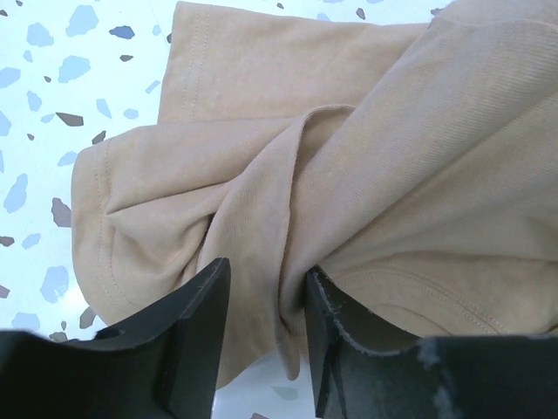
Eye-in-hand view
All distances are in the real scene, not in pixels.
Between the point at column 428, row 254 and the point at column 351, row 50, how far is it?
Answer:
13.5 cm
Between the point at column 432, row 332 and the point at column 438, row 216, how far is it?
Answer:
8.4 cm
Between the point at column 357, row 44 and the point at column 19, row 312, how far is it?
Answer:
25.8 cm
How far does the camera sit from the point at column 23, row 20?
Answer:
21.7 cm
